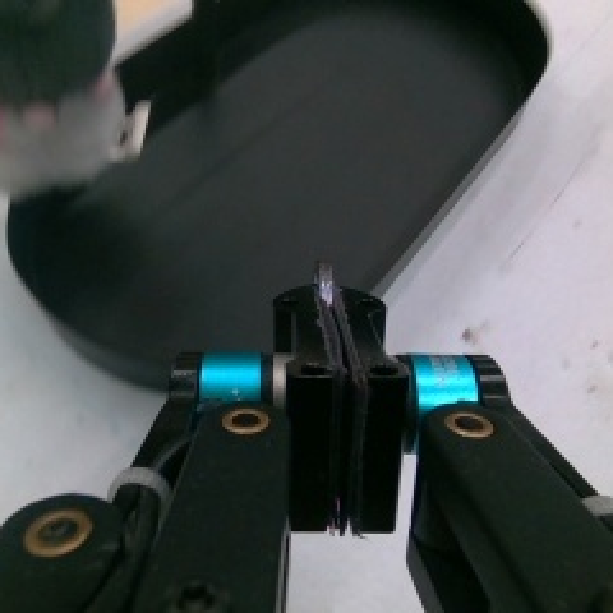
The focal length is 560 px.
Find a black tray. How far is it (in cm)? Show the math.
Location: (335, 105)
Opposite edges: (149, 47), (402, 262)
Span in pixels = √((402 − 149)² + (262 − 47)²) = 332 px
Physical span ≈ 15.3 cm
Distance from the camera = focal length × physical span ÷ span in pixels = 560 × 15.3 ÷ 332 = 25.8 cm
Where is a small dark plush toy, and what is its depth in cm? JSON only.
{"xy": [24, 49], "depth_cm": 14.4}
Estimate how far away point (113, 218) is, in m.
0.241
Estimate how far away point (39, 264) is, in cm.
22.0
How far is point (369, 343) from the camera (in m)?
0.091
